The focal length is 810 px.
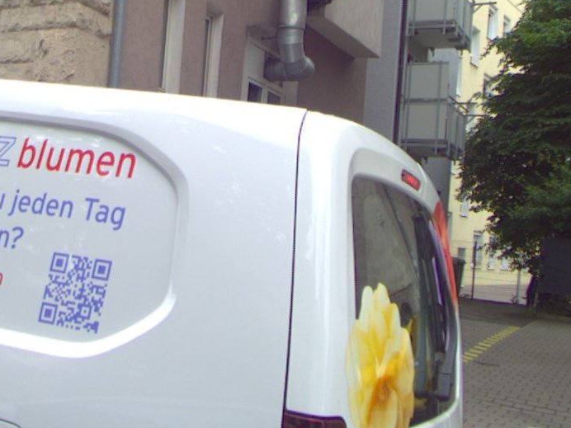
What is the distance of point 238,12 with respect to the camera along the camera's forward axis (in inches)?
411

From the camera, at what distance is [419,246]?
7.13ft

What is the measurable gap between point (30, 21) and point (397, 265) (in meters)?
6.44

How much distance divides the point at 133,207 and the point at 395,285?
644 millimetres

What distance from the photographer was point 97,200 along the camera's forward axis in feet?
5.41

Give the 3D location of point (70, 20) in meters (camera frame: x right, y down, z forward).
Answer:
(-2.00, -1.73, 7.29)

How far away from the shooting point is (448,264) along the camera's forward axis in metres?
2.27

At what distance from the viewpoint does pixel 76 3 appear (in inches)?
288

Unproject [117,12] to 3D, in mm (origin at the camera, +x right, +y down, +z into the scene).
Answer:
(-1642, -1891, 7743)

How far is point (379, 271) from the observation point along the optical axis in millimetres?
1783

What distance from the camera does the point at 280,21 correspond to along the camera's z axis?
457 inches

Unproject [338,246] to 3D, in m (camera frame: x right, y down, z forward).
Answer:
(0.09, 0.06, 1.55)

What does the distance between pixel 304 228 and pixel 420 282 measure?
0.74 meters

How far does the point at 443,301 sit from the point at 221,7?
27.0ft

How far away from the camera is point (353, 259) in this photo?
5.35 feet

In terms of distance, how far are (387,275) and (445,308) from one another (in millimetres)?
461

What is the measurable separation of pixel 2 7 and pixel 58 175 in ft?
21.8

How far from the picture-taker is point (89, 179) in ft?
5.66

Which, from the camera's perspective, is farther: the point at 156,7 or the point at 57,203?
the point at 156,7
